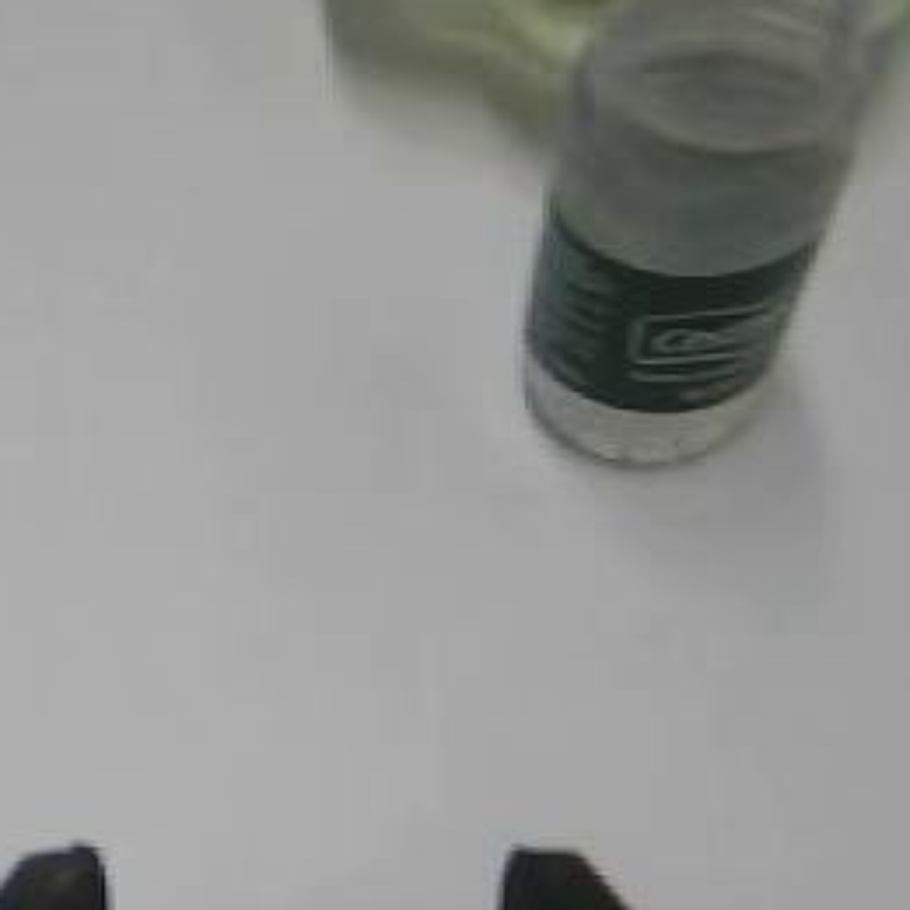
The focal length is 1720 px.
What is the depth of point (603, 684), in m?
0.395
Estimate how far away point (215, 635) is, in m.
0.405
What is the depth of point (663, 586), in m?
0.408
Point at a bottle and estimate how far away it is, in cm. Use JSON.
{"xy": [722, 71], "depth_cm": 32.6}
